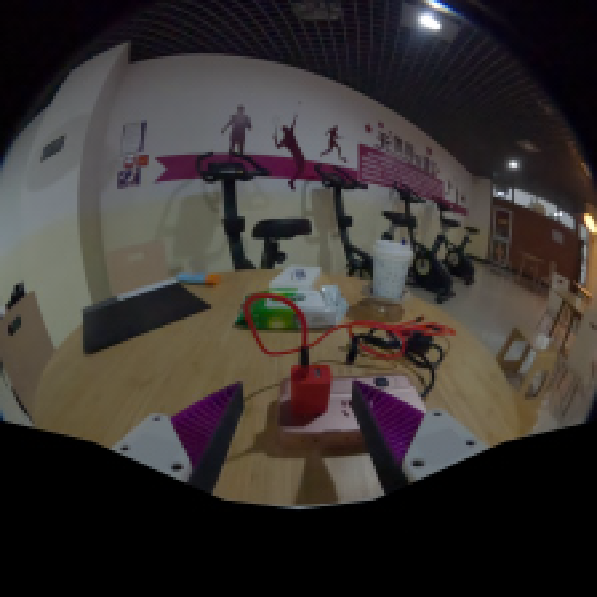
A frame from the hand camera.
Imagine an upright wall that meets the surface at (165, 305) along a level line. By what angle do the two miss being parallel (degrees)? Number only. 86
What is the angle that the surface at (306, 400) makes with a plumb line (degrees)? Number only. 2
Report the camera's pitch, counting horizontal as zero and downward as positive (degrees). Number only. 23
